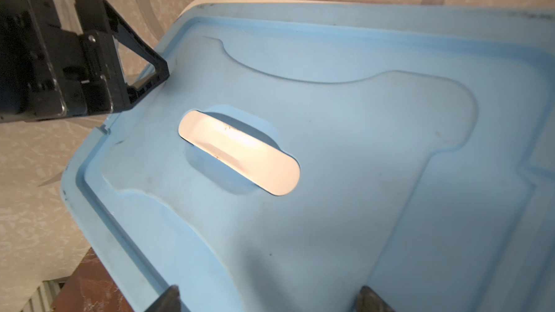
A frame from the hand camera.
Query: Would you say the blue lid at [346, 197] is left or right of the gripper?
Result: Right.
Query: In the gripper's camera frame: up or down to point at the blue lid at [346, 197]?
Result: Up.
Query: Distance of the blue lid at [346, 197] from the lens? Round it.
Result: ~12 centimeters.
